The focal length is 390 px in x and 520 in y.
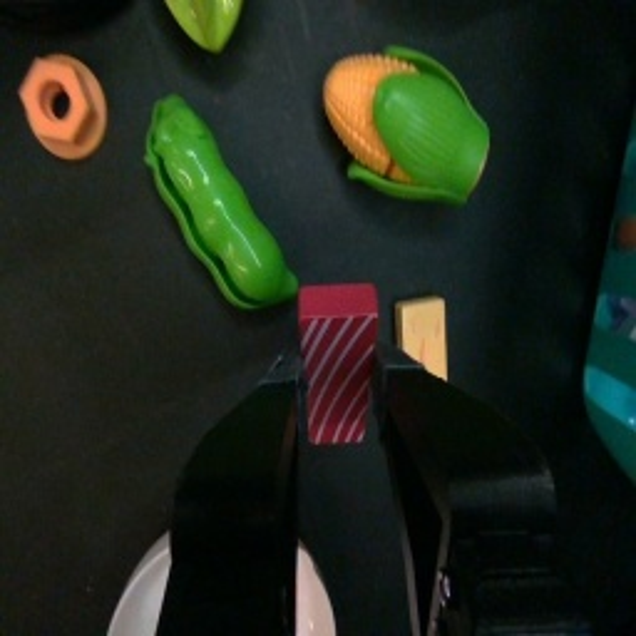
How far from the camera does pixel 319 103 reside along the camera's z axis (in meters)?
0.192

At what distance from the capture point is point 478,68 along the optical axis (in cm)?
20.3

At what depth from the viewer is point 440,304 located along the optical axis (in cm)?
20.7

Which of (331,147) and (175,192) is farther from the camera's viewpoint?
(331,147)

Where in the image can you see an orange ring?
[60,108]

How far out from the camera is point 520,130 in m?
0.212

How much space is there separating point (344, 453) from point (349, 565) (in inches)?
2.01

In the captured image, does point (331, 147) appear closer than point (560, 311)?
Yes

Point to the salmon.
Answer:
[339, 371]

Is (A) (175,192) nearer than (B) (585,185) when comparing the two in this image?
Yes

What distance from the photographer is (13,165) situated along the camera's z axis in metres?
0.174

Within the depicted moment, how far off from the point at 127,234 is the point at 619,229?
0.847 feet

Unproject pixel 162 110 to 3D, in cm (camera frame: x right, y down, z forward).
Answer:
(-6.9, -6.8, 17.0)

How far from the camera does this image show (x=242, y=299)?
0.587 ft

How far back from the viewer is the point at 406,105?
0.155 metres

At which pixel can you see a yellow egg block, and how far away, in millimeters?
[421,336], 208 millimeters

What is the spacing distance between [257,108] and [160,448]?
0.136 meters

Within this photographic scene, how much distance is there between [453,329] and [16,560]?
24.3 cm

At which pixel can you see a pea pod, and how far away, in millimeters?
(222, 207), 167 millimeters

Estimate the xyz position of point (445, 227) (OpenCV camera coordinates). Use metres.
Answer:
(0.068, -0.036, 0.212)

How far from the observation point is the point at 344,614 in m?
0.225
